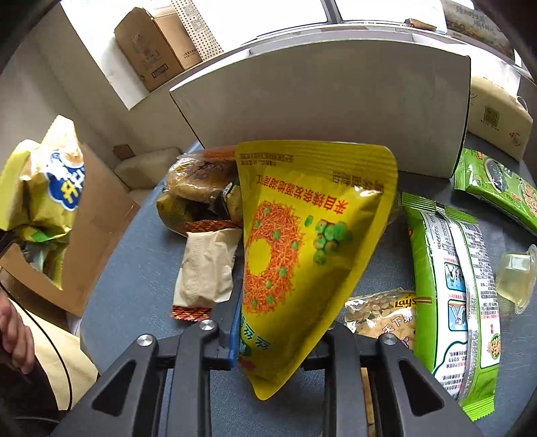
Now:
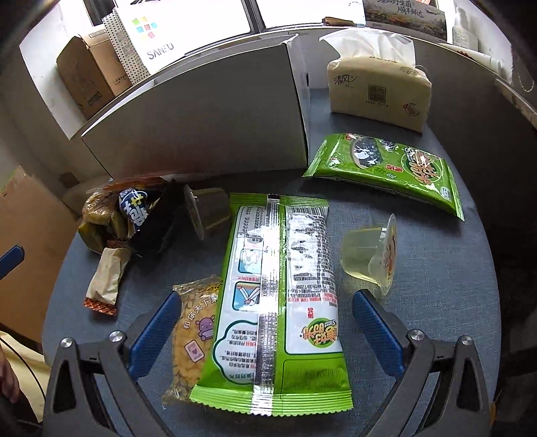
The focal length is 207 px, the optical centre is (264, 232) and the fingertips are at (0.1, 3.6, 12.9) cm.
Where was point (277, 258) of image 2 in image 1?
[470, 275]
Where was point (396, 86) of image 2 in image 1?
[507, 114]
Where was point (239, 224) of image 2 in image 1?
[432, 233]
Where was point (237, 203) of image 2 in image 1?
[412, 207]
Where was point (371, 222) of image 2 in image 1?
[505, 246]
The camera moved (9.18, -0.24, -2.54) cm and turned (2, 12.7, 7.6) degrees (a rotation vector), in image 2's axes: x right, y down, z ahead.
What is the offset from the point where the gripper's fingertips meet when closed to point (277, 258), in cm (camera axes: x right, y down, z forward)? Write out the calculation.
Match in image 1: (470, 275)
Lens distortion: too large to triangulate
Depth ≈ 11.7 cm
Right of the camera = (x - centre x) · depth / focal length = (277 - 264) · 11.7 / 207 = 0.7 cm
Down from the camera = (y - centre y) · depth / focal length = (258 - 232) · 11.7 / 207 = 1.5 cm
Offset = (right, down, depth) - fingertips = (0.7, 1.5, 11.7) - (0.1, 3.6, 12.9) = (0.6, -2.1, -1.2) cm
Between the fingers? no
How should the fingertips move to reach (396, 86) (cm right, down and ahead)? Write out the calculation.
Match in image 1: (507, 114)
Lens distortion: too large to triangulate
Depth ≈ 15.8 cm
Right of the camera ≈ 15.4 cm
Down from the camera ≈ -17.0 cm
Offset = (right, down, depth) - fingertips = (15.4, -17.0, 15.8) - (0.1, 3.6, 12.9) = (15.3, -20.6, 2.9) cm
Between the fingers? no
